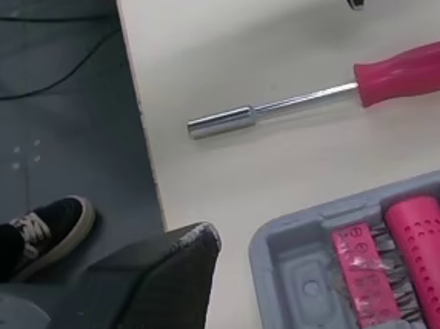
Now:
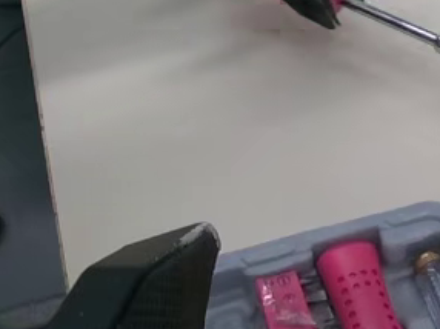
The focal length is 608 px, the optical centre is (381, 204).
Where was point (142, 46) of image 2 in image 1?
[222, 35]
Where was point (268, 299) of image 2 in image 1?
[342, 247]
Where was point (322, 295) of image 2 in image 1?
[391, 244]
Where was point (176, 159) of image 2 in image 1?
[257, 132]
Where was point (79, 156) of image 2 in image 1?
[173, 133]
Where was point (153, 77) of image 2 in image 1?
[233, 62]
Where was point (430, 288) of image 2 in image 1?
out of view
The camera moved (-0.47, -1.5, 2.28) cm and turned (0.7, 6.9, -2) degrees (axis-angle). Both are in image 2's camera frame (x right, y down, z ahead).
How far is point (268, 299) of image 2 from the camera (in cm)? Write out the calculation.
In image 1: (342, 247)
Lens distortion: small
Corrected for the turn = (342, 247) rotated by (-0.7, -6.9, 2) degrees = (266, 252)
Parallax in y = 252 - 299 = -47 px
Pixels from centre = 252 - 204 = 48 px
Depth = (focal length * move down - pixels from centre * move ahead) / parallax = (608 * (-1.5) - 48 * 2.28) / (-47) = (-912 - 109.44) / (-47) = -1021.44 / (-47) = 21.7 cm
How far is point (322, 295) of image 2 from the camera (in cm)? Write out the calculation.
In image 1: (391, 244)
Lens distortion: small
Corrected for the turn = (391, 244) rotated by (-0.7, -6.9, 2) degrees = (316, 251)
Parallax in y = 251 - 295 = -44 px
Pixels from centre = 251 - 204 = 47 px
Depth = (focal length * move down - pixels from centre * move ahead) / parallax = (608 * (-1.5) - 47 * 2.28) / (-44) = (-912 - 107.16) / (-44) = -1019.16 / (-44) = 23.2 cm
